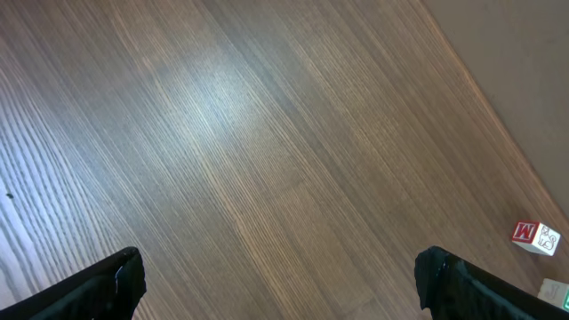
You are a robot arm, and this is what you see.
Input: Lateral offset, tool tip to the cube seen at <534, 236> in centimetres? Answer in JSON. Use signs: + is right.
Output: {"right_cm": 30.6}
